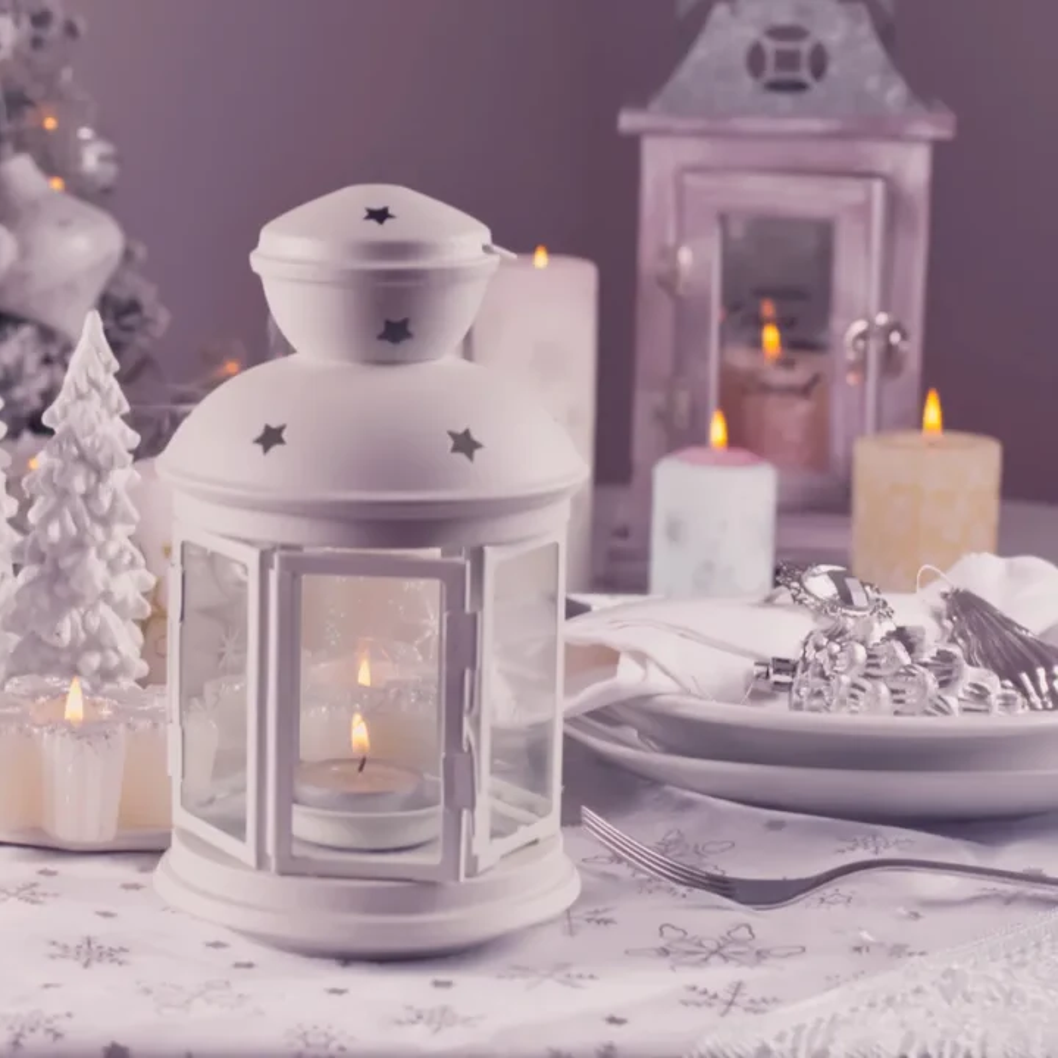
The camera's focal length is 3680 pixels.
Checking: how far is the tea light holder at (347, 575) from my camera right now?
(a) 78 inches
(b) 153 inches
(c) 40 inches
(d) 20 inches
-> c
Quick check: how far is the tea light holder at (347, 575) from the lit candle at (548, 360)?
(a) 6 inches
(b) 48 inches
(c) 23 inches
(d) 11 inches
-> c
Between the lit candle at (548, 360) and the point at (88, 172), what's closest to the camera?
(a) the lit candle at (548, 360)
(b) the point at (88, 172)
-> a
The point at (432, 538) and the point at (595, 781): which is further from the camera?
(a) the point at (432, 538)
(b) the point at (595, 781)
-> b
What's the depth to the point at (1044, 775)?
(a) 43 inches
(b) 20 inches
-> a
